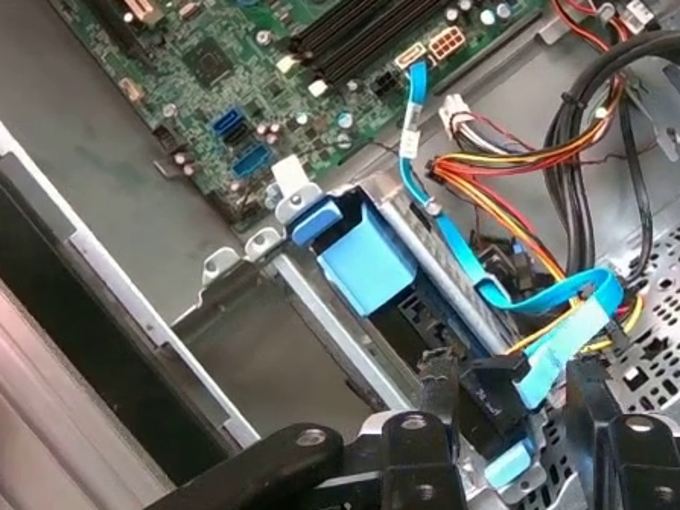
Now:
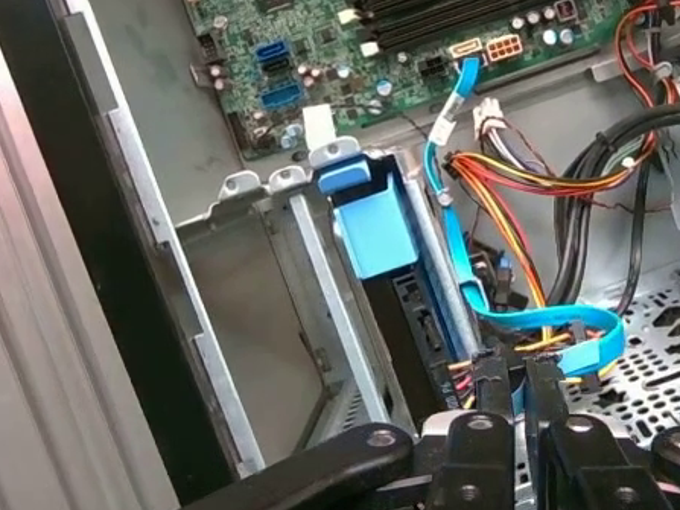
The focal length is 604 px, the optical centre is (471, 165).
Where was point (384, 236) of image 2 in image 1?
[374, 267]
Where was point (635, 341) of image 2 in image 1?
[665, 284]
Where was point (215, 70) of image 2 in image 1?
[179, 158]
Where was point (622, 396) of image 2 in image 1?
[666, 342]
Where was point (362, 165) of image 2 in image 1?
[330, 205]
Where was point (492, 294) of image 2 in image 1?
[514, 283]
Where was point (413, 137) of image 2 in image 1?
[389, 158]
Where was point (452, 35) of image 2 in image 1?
[394, 47]
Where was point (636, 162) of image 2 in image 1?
[609, 109]
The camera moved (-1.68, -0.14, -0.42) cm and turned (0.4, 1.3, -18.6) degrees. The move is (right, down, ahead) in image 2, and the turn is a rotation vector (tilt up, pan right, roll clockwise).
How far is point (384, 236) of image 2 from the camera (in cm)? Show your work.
Match in image 1: (374, 267)
Lens distortion: small
Corrected for the turn = (374, 267) rotated by (-0.4, -1.3, 18.6) degrees = (332, 233)
Parallax in x = 332 − 384 = -52 px
Pixels from centre = 332 − 471 = -139 px
Depth = (focal length × move right − pixels from centre × move ahead) / parallax = (604 × (-1.68) − (-139) × (-0.42)) / (-52) = (-1014.72 − 58.38) / (-52) = -1073.1 / (-52) = 20.6 cm
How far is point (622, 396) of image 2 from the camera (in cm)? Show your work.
Match in image 1: (666, 342)
Lens distortion: small
Corrected for the turn = (666, 342) rotated by (-0.4, -1.3, 18.6) degrees = (585, 396)
Parallax in x = 585 − 622 = -37 px
Pixels from centre = 585 − 471 = 114 px
Depth = (focal length × move right − pixels from centre × move ahead) / parallax = (604 × (-1.68) − 114 × (-0.42)) / (-37) = (-1014.72 − (-47.88)) / (-37) = -966.84 / (-37) = 26.1 cm
